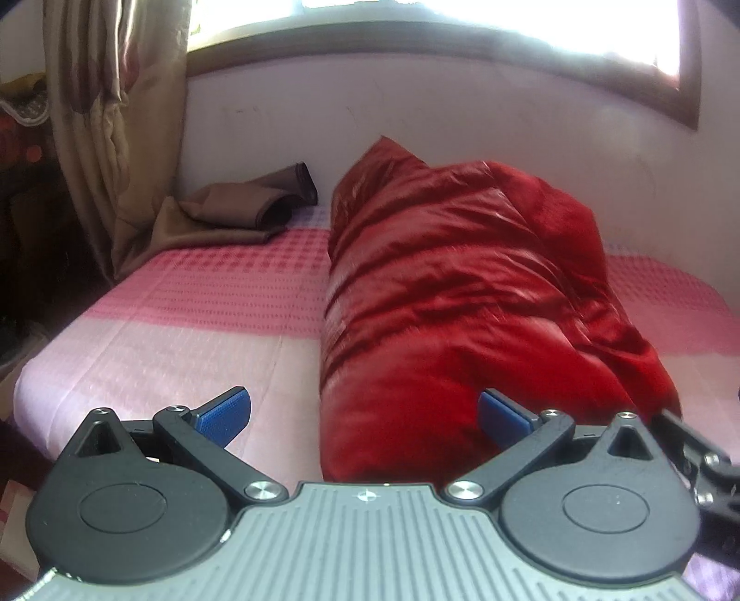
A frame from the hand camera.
| brown folded garment position in the image | (249, 208) |
| camera range to the point at (419, 229) (centimetres) | 26.3 |
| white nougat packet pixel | no white nougat packet in view |
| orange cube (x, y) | orange cube not found |
| the point at (126, 146) depth estimate (centimetres) | 54.6 |
| pixel of the pink bed | (194, 315) |
